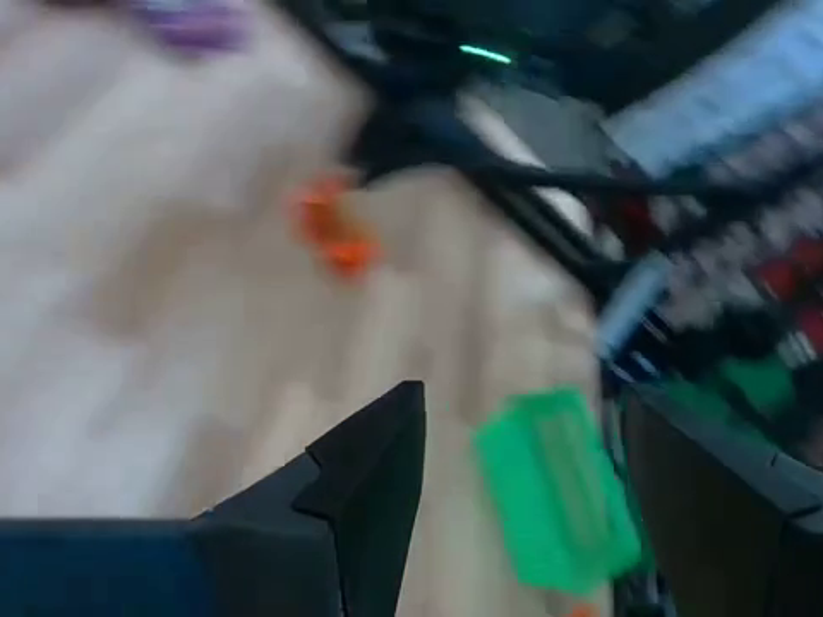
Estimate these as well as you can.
How far forward until the jaws are level with the green bucket at (x=588, y=547)?
A. 25.8 cm
B. 8.6 cm
C. 14.9 cm
A.

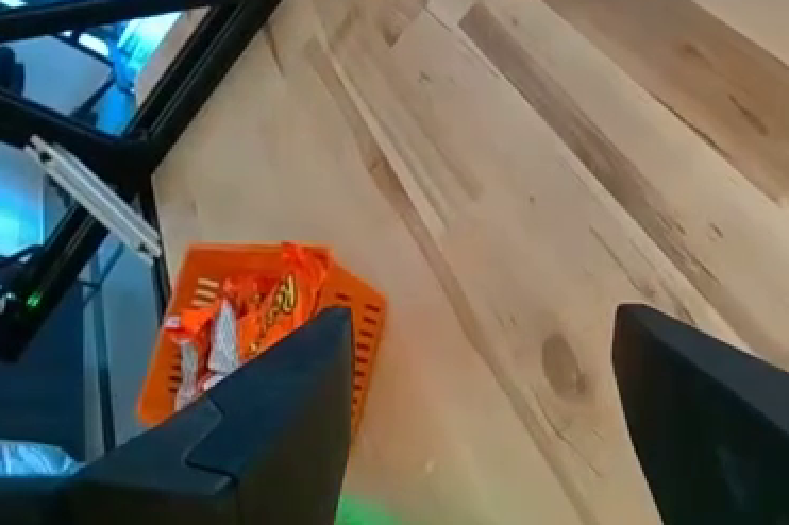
How far forward until the jaws are level with the orange bucket at (x=213, y=264)?
A. 273.1 cm
B. 62.9 cm
C. 131.1 cm
D. 30.2 cm
D.

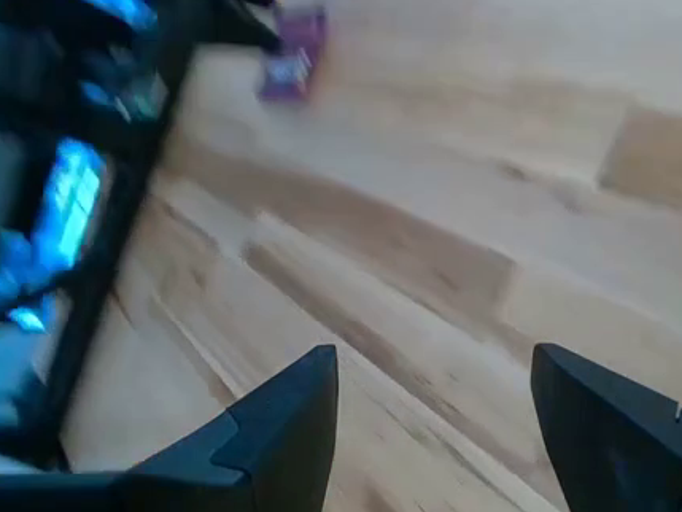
How far forward until the jaws are level with the purple candy packet at (x=288, y=69)?
A. 33.6 cm
B. 83.0 cm
C. 21.4 cm
D. 52.9 cm
A.

